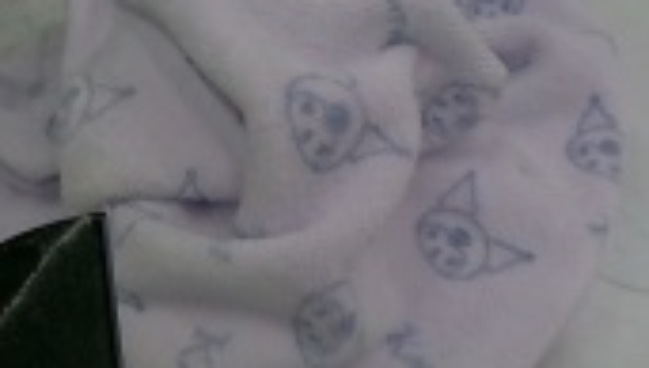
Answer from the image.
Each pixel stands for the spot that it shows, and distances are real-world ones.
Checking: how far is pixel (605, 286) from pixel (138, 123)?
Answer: 13.4 cm
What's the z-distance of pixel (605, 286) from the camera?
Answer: 22.8 cm
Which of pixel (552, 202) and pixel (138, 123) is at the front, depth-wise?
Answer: Pixel (138, 123)
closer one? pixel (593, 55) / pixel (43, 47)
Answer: Pixel (593, 55)
